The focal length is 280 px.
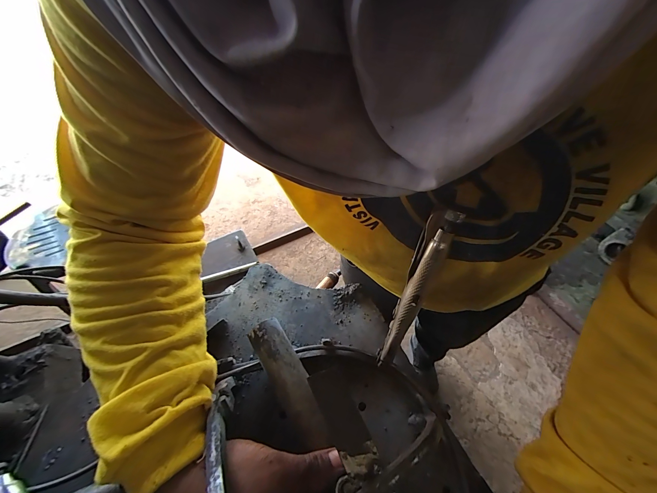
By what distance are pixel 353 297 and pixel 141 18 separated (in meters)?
0.29

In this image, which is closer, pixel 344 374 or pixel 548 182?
pixel 548 182

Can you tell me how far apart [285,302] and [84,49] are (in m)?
0.27

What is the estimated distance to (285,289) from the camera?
0.35 m

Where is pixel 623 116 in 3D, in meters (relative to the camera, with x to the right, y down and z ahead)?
(0.138, -0.061, 0.130)

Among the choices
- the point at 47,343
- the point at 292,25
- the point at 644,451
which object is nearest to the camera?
the point at 292,25

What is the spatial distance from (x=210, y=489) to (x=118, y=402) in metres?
0.08

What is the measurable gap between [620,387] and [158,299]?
12.96 inches

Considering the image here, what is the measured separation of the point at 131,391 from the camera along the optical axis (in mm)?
182

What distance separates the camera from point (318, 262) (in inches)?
53.49

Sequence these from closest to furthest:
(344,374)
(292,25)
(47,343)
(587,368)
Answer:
(292,25)
(587,368)
(344,374)
(47,343)

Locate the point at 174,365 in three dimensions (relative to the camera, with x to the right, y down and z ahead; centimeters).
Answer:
(-11.5, 8.9, 20.7)

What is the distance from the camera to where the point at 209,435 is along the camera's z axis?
188mm

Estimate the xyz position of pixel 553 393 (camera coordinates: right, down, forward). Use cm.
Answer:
(87.5, 57.2, 107.9)

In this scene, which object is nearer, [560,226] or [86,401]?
[560,226]

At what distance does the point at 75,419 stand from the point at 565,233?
18.70 inches

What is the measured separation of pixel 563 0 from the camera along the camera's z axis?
0.303 feet

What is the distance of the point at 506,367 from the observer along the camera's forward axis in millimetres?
1128

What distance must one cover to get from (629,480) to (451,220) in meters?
0.19

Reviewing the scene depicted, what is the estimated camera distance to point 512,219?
0.20 meters

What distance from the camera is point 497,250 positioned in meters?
0.22

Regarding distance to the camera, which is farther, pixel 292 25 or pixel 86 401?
pixel 86 401

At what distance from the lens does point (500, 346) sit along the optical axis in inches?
46.51
